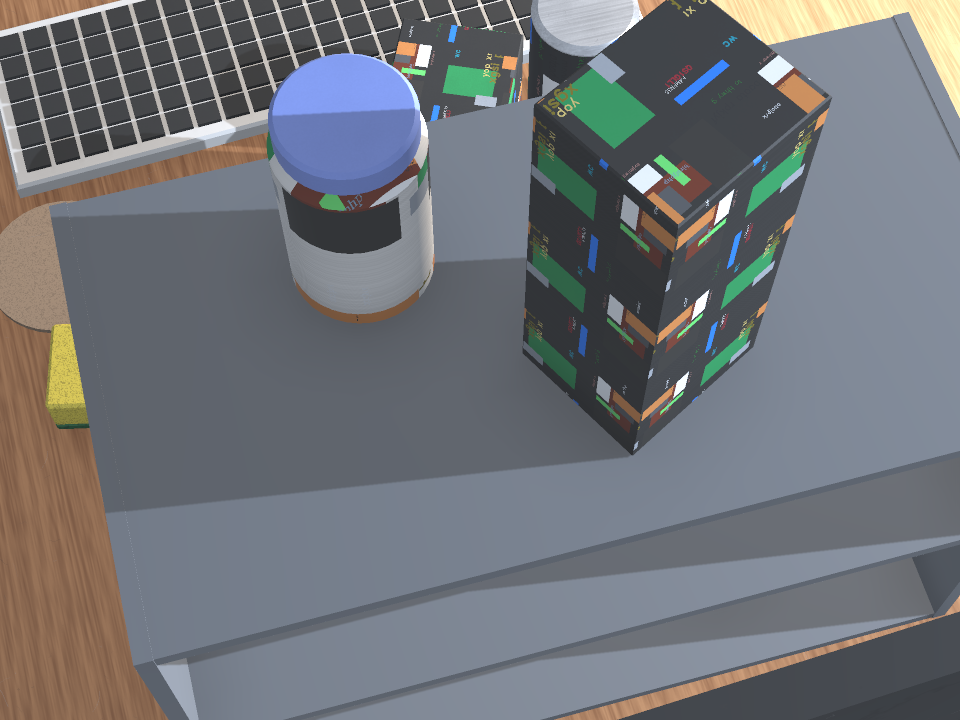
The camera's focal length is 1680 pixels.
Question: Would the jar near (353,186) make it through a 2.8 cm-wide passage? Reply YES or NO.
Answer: NO

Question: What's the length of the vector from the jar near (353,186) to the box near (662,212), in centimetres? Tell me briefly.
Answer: Approximately 14.4 cm.

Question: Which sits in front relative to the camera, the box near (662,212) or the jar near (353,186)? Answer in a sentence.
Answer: It's the box.

